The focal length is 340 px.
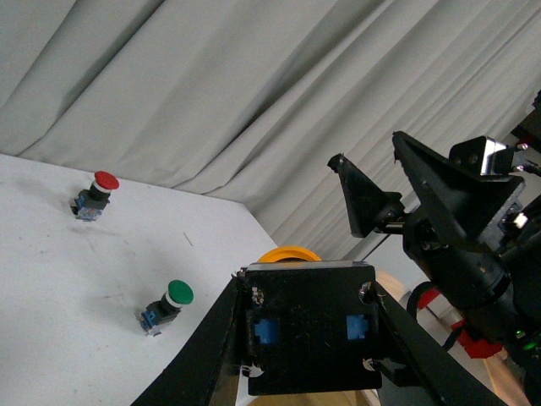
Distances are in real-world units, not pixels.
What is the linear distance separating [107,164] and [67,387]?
1.343ft

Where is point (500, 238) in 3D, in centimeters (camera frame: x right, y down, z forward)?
(12.1, 1.6, 17.6)

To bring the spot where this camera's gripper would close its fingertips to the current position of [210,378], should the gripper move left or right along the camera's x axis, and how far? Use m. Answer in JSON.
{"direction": "left", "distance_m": 0.020}

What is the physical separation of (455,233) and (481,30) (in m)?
1.190

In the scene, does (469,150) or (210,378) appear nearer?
(210,378)

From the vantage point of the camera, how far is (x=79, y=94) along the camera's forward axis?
19.24 inches

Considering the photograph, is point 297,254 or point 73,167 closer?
point 297,254

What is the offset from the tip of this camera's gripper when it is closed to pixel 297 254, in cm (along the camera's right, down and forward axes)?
(0.1, -0.4, 2.6)

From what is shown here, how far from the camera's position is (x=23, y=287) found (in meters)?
0.378

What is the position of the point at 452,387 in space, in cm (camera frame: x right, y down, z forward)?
(3.4, 3.3, 6.2)

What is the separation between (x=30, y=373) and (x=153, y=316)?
0.141 meters

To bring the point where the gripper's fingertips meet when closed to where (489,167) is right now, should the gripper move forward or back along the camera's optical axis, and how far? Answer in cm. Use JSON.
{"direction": "forward", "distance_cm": 12.3}

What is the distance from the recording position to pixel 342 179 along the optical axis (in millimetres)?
284

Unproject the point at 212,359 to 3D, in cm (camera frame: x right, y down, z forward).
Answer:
(-1.2, 3.0, 6.7)

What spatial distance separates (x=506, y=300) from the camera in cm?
24.1

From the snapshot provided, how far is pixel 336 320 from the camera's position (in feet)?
0.276

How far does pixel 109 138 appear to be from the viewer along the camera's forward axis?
0.577 metres

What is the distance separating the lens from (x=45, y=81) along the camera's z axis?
0.441 m

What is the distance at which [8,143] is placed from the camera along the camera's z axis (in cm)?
49.1

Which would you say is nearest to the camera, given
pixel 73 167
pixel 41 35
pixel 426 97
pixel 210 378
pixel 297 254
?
pixel 210 378

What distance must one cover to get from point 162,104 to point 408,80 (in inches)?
28.10

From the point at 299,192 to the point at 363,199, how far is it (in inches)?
34.07

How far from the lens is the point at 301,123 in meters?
0.888

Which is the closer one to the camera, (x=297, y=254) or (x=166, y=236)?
(x=297, y=254)

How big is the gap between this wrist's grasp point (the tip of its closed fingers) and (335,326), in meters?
0.021

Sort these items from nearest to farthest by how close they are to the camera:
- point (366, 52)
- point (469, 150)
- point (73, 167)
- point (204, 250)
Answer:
1. point (469, 150)
2. point (73, 167)
3. point (204, 250)
4. point (366, 52)

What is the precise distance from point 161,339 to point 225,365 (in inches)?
17.36
